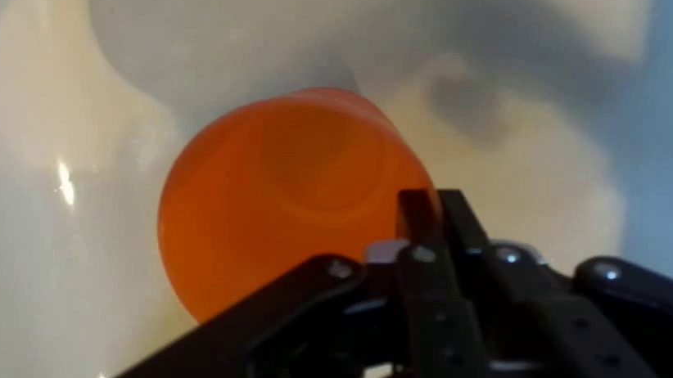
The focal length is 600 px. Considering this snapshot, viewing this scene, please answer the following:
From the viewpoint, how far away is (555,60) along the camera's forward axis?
24.0 centimetres

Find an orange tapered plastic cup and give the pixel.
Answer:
(300, 172)

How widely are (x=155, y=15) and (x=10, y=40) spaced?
6.1cm

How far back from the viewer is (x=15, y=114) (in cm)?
25.6

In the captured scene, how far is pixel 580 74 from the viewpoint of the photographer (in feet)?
0.79

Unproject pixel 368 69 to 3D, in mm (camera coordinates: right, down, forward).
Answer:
(13, -51, 251)

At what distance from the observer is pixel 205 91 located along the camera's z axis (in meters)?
0.26

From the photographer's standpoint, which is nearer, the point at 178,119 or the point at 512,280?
the point at 512,280

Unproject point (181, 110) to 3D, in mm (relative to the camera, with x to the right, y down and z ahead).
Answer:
(-70, -36, 268)

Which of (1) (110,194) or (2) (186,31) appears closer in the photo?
(2) (186,31)

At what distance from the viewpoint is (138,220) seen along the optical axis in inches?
11.32

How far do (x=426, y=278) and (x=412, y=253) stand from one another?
11 millimetres

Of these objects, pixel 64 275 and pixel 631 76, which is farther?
pixel 64 275

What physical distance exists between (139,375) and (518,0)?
0.20 m

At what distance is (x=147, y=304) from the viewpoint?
0.31m

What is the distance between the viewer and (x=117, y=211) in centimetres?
28.6

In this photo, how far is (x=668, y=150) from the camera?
0.809ft

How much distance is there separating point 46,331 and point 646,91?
29.0 centimetres
